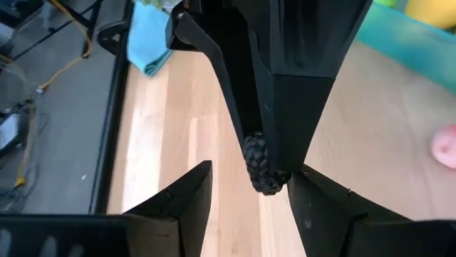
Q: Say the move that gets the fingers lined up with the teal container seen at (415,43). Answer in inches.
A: right by 5; up by 2
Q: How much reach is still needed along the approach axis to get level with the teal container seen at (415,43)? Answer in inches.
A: 3
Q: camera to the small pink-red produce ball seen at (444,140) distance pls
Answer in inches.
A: 7
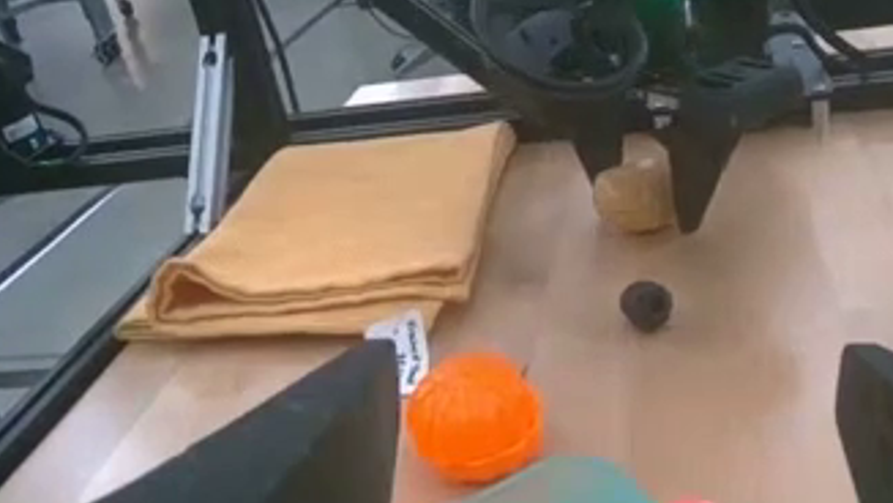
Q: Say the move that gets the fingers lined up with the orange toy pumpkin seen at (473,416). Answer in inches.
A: left by 2; down by 5
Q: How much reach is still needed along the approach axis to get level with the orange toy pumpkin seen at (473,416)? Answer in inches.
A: 8
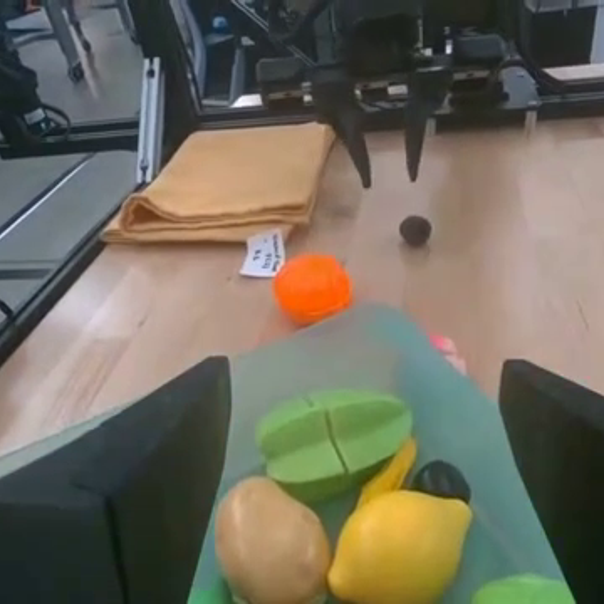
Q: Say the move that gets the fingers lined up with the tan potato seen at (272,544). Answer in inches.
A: left by 1; down by 4
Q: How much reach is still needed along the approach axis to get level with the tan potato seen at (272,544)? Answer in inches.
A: 3
